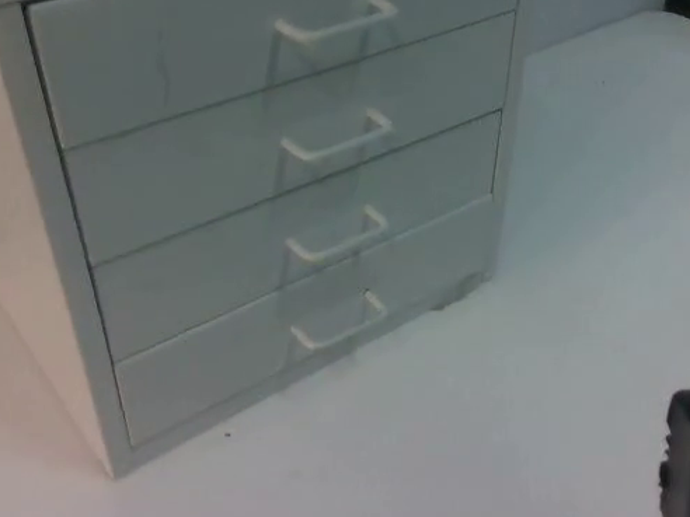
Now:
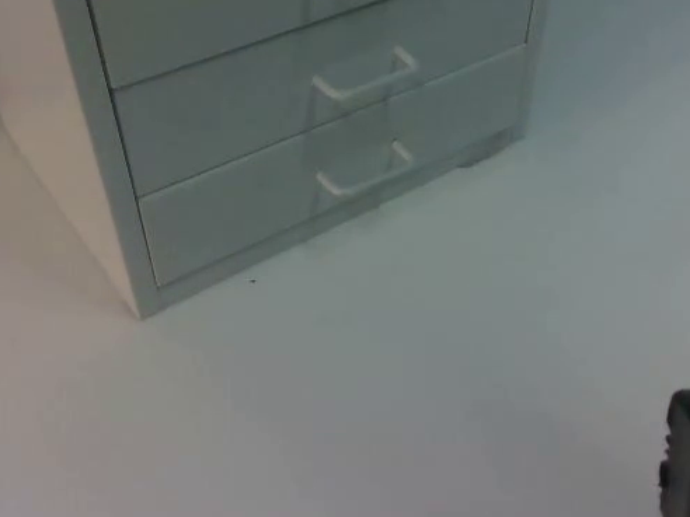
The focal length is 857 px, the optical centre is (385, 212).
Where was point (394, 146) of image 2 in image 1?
[367, 296]
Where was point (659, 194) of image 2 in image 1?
[625, 336]
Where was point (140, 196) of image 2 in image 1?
[117, 361]
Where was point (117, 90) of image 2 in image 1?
[96, 266]
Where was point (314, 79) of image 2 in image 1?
[287, 240]
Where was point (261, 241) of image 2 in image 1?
[236, 395]
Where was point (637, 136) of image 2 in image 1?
[603, 276]
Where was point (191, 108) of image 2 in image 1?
[168, 277]
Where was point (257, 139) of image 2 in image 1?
[232, 300]
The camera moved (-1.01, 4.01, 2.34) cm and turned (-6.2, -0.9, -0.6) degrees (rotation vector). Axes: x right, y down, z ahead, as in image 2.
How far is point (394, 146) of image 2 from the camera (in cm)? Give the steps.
Same point in image 1: (367, 296)
Lens distortion: small
Without the rotation = (367, 296) rotated by (6.2, 0.9, 0.6) degrees = (380, 203)
Parallax in y = 203 - 146 = 57 px
Pixels from centre = 203 - 212 = -9 px
Depth = (focal length · move down - pixels from centre · move ahead) / parallax = (857 · 4.01 - (-9) · 2.34) / 57 = (3436.57 - (-21.06)) / 57 = 3457.63 / 57 = 60.7 cm
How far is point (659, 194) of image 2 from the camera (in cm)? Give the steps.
Same point in image 1: (625, 336)
Lens distortion: small
Without the rotation = (625, 336) rotated by (6.2, 0.9, 0.6) degrees = (636, 245)
Parallax in y = 245 - 194 = 51 px
Pixels from centre = 245 - 212 = 33 px
Depth = (focal length · move down - pixels from centre · move ahead) / parallax = (857 · 4.01 - 33 · 2.34) / 51 = (3436.57 - 77.22) / 51 = 3359.35 / 51 = 65.9 cm
